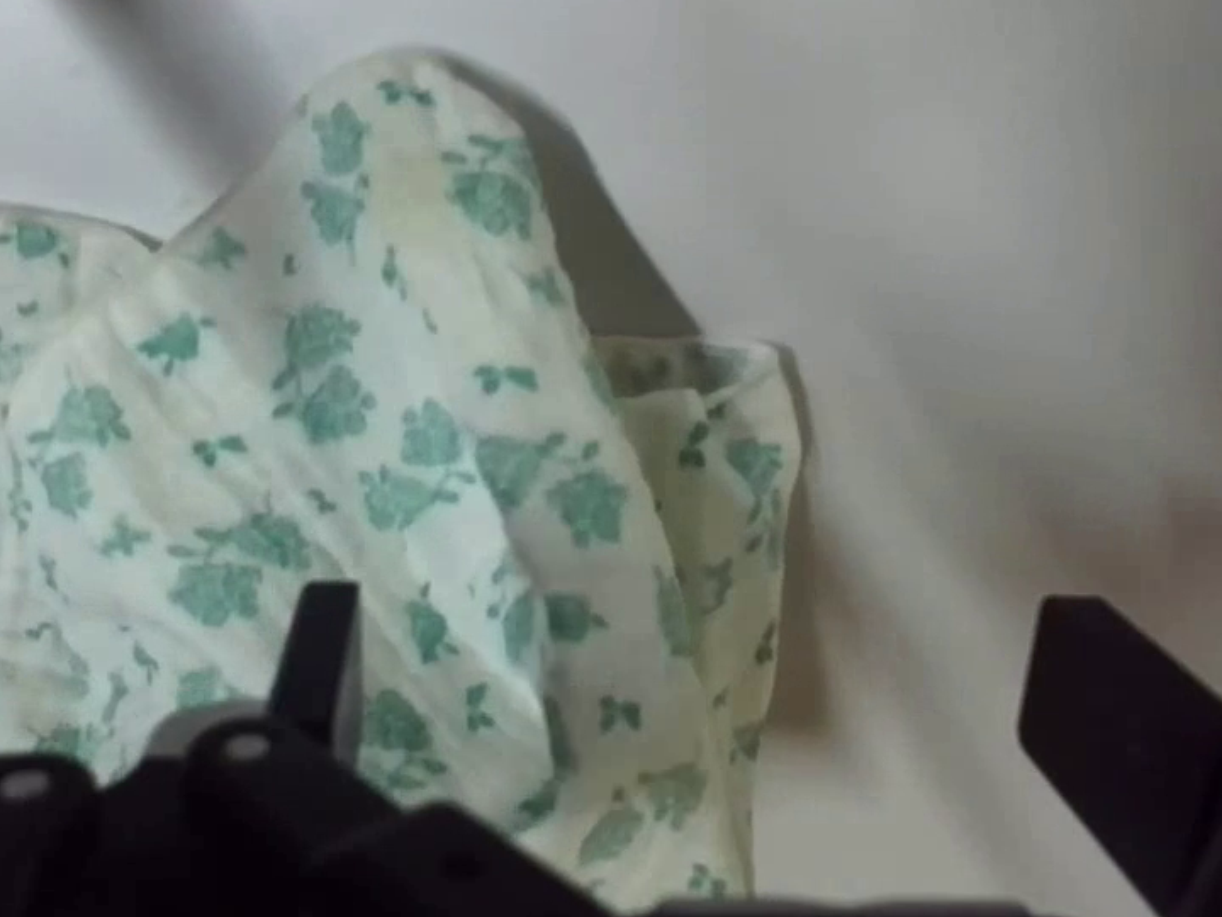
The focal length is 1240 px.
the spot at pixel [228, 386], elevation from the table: 3 cm
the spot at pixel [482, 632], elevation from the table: 7 cm
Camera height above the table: 23 cm
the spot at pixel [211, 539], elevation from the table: 5 cm
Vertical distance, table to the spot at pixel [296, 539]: 4 cm
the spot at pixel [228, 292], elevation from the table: 2 cm
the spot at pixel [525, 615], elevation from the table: 7 cm
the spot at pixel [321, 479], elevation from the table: 3 cm
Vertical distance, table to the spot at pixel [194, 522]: 5 cm
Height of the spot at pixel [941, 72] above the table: 0 cm
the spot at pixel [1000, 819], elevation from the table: 0 cm
